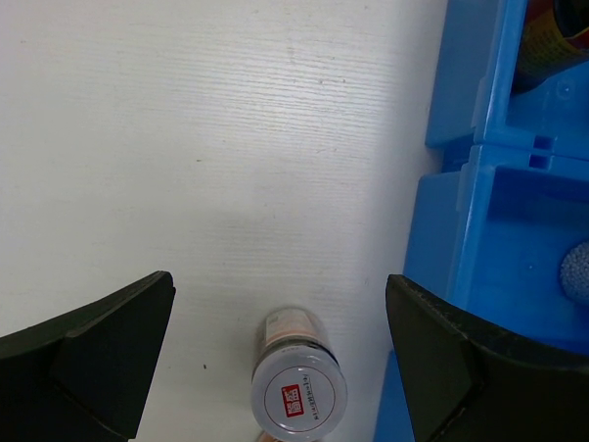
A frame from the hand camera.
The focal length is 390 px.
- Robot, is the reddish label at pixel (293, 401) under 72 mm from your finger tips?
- no
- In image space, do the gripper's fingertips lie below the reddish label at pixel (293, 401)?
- no
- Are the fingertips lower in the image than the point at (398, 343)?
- no
